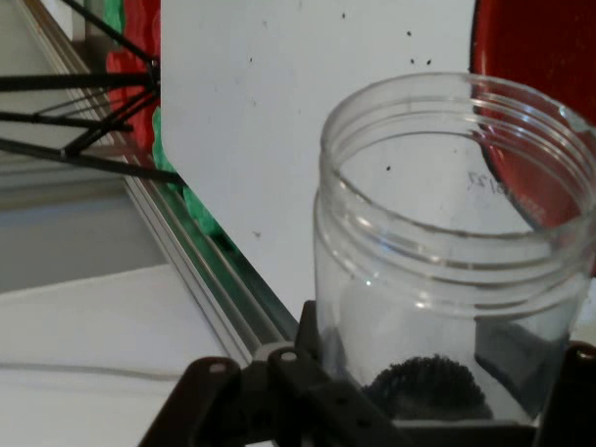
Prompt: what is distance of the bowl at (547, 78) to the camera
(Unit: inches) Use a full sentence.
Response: From the lens, the bowl at (547, 78) is about 9.2 inches away.

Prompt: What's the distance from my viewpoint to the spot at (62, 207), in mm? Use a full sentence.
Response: The z-distance from the camera to the spot at (62, 207) is 977 millimeters.

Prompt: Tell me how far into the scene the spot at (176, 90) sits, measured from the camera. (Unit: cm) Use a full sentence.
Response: In this image, the depth of the spot at (176, 90) is roughly 70.9 centimeters.

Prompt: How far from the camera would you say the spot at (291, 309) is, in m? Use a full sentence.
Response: The spot at (291, 309) lies at roughly 0.528 meters from the camera.

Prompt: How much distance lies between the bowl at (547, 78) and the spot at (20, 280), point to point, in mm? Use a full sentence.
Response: The actual distance between the bowl at (547, 78) and the spot at (20, 280) is close to 751 millimeters.

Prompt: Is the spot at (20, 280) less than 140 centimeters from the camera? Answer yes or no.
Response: yes

